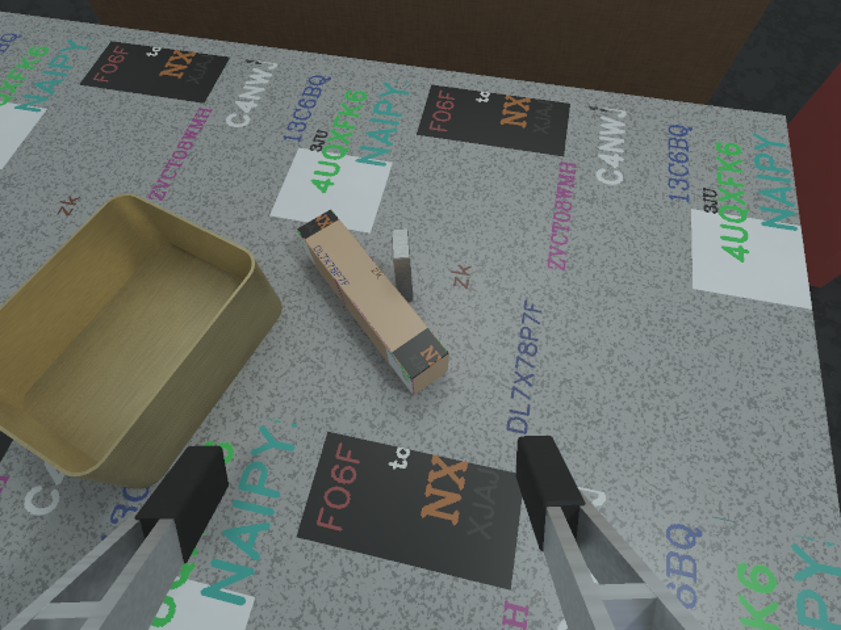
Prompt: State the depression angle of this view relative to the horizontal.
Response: 65°.

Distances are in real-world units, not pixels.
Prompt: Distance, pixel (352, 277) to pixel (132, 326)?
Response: 20cm.

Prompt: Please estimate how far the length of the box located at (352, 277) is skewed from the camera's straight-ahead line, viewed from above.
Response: 34°.

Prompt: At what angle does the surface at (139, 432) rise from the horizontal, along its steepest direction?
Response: 90°.

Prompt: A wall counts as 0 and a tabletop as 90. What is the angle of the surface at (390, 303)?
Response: 90°.

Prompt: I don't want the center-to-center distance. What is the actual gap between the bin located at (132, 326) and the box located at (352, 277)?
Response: 4cm.

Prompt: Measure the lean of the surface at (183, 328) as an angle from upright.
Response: 90°.

